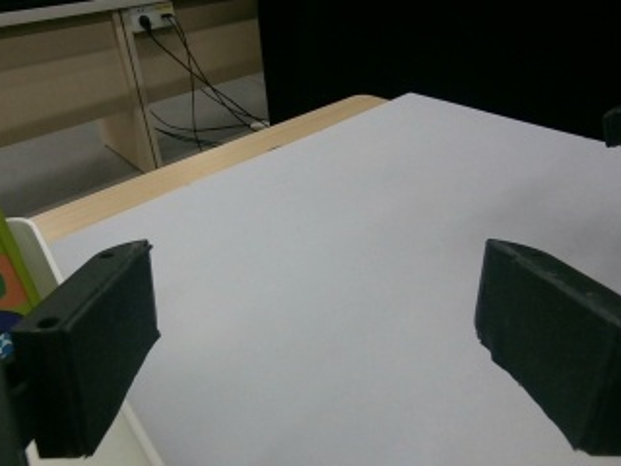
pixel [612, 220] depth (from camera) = 0.38 meters.
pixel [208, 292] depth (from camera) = 0.31 meters.
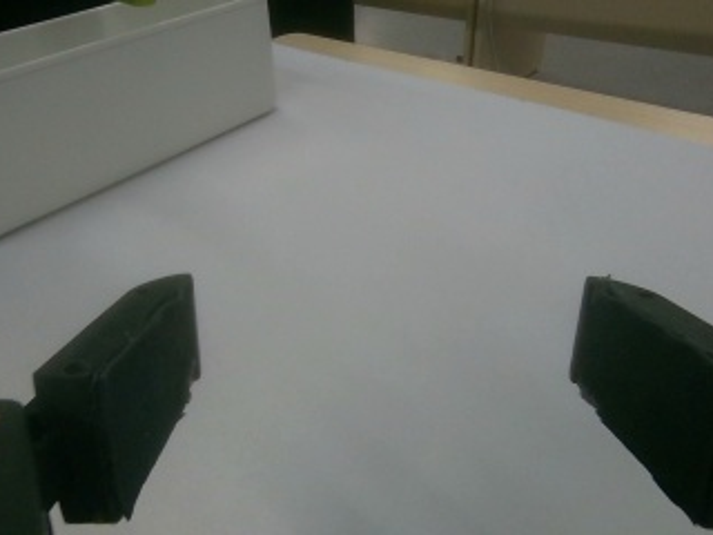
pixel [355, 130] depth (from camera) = 0.39 meters.
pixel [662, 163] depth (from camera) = 0.32 meters.
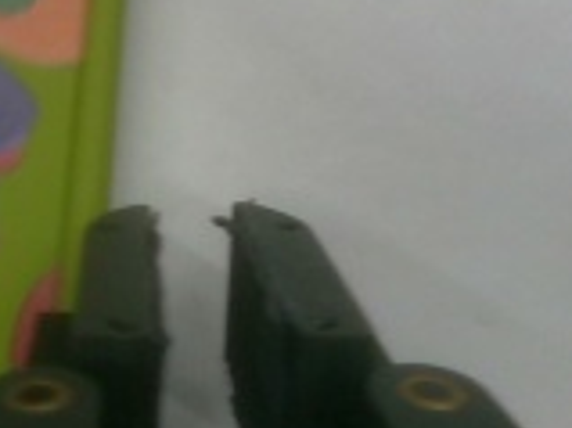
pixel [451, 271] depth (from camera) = 0.13 meters.
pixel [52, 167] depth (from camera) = 0.11 meters.
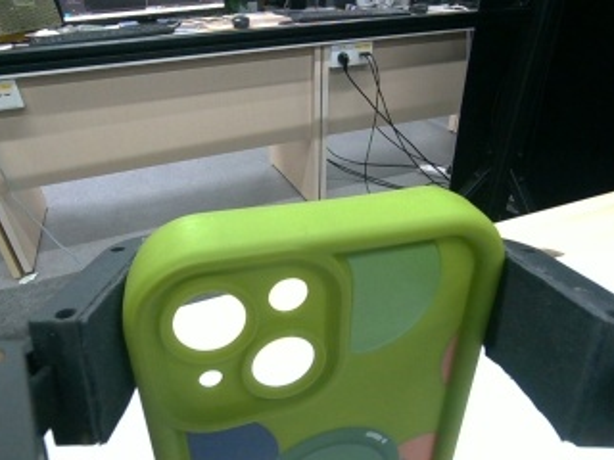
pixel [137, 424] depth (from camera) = 0.27 meters.
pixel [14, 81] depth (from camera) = 1.16 meters.
